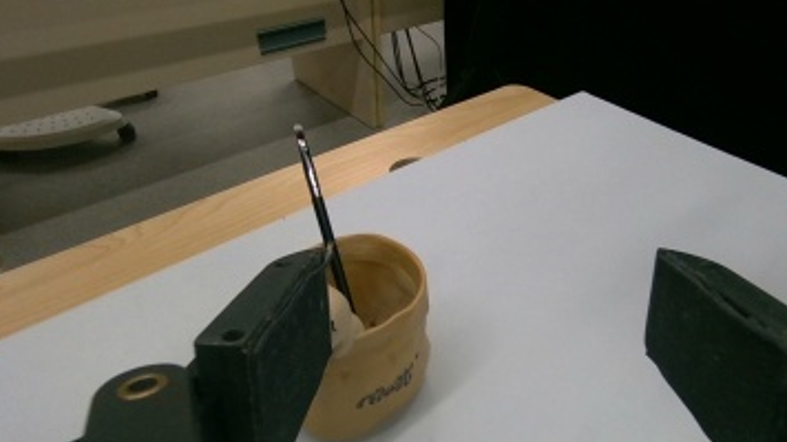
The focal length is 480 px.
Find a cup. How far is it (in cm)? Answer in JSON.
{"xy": [374, 374], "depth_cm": 22.1}
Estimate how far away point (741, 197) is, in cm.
42.9
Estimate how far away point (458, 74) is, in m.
1.533
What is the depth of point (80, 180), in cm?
147.8
